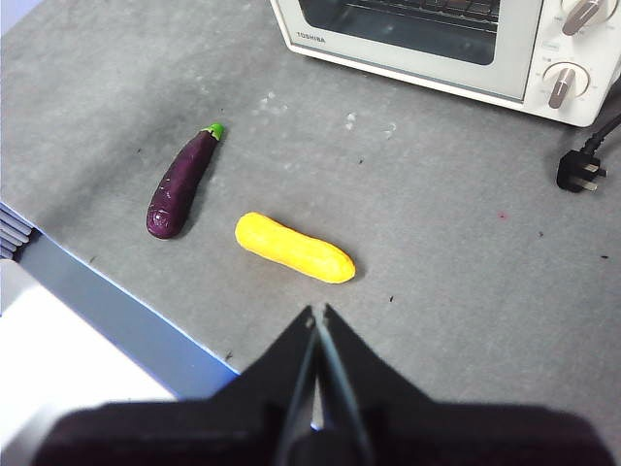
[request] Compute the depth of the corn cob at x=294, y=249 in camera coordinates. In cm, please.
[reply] 41.2 cm.
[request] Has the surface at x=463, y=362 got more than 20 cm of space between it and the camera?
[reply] Yes.
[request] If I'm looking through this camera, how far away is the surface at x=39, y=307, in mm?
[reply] 498 mm.
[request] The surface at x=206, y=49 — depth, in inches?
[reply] 25.0 in.
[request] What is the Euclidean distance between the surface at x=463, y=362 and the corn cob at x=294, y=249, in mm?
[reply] 176 mm.
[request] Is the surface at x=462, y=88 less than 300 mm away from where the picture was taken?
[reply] No.
